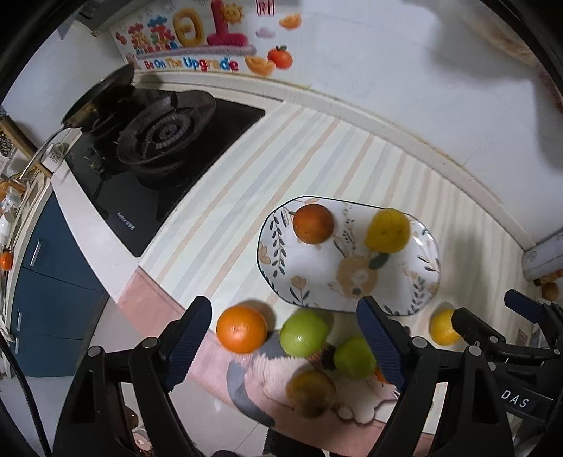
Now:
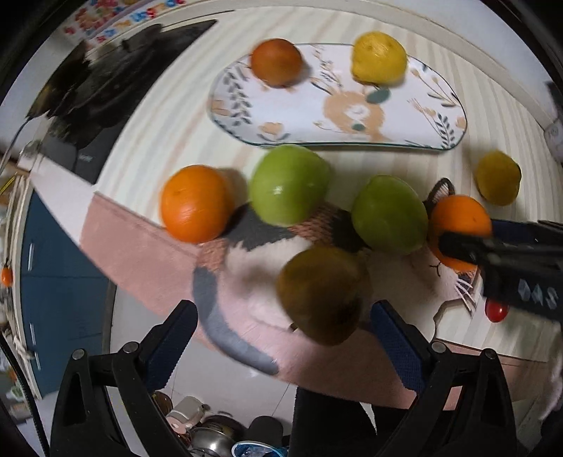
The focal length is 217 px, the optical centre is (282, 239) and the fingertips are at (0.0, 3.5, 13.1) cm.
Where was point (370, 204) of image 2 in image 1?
[345, 354]
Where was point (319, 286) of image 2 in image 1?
[312, 397]
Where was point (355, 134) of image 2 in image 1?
[353, 298]
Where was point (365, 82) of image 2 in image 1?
[372, 249]
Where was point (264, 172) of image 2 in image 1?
[291, 327]
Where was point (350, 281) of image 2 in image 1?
[327, 396]
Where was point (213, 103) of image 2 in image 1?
[260, 251]
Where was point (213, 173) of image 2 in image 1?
[257, 316]
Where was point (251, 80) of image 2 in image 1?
[289, 227]
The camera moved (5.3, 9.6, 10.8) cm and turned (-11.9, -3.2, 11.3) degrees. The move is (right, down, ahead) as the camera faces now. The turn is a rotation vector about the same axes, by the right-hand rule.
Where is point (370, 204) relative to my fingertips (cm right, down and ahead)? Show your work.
In image 1: (345, 354)
Lens distortion: too large to triangulate
Depth ≈ 13.0 cm
Right of the camera ≈ 5.6 cm
Down from the camera ≈ -2.2 cm
From the fingertips = (right, down, depth) - fingertips = (5.6, -2.2, 13.0) - (0.0, 3.5, 13.1) = (5.6, -5.7, -0.1) cm
Is that point where the fingertips would close? no
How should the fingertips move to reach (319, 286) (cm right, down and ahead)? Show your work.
In image 1: (312, 397)
Lens distortion: too large to triangulate
Depth ≈ 11.1 cm
Right of the camera = (x - centre x) × depth / focal length = (319 - 282) × 11.1 / 217 = 1.9 cm
Down from the camera = (y - centre y) × depth / focal length = (286 - 239) × 11.1 / 217 = 2.4 cm
From the fingertips = (right, down, depth) - fingertips = (1.9, 2.4, 11.1) - (0.0, 3.5, 13.1) = (1.9, -1.1, -2.0) cm
Is that point where the fingertips would close? maybe
